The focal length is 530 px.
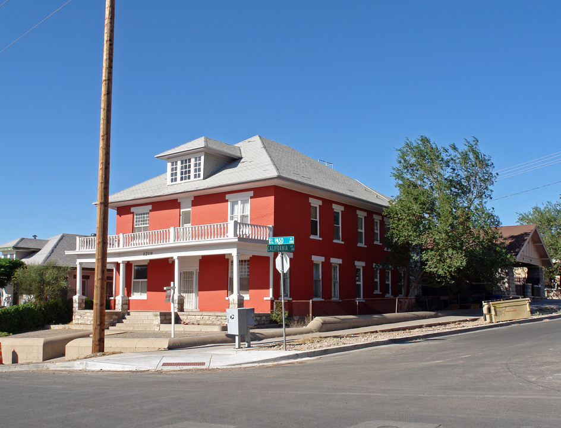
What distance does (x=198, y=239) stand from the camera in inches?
973

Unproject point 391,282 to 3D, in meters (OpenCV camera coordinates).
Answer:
(7.08, 4.35, 33.88)

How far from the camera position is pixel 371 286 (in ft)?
104

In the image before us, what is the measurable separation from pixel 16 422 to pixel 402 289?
2995 cm

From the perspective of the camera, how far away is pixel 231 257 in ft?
84.7

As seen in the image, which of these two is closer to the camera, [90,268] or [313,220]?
[313,220]

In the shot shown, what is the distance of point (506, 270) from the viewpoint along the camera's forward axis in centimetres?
3697

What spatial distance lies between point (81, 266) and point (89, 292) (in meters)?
11.3

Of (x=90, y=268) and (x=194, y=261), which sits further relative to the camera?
(x=90, y=268)

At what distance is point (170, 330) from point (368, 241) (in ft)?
44.3

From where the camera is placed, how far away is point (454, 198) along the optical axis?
28.5 metres

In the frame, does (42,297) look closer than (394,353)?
No

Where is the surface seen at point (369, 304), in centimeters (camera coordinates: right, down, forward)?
(487, 493, 2905)

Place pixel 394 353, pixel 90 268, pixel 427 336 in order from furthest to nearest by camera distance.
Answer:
pixel 90 268 > pixel 427 336 > pixel 394 353

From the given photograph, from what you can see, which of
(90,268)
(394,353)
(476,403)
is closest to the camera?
(476,403)

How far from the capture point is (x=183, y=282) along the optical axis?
2802 cm

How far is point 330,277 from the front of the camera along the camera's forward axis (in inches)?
1117

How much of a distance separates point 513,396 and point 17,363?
17391 mm

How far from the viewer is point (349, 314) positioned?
2820cm

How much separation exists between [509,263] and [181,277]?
18.2m

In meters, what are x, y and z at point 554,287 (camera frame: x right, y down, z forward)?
(29.77, 7.98, 57.69)

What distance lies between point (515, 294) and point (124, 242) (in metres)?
29.4

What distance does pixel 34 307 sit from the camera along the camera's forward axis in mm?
29672
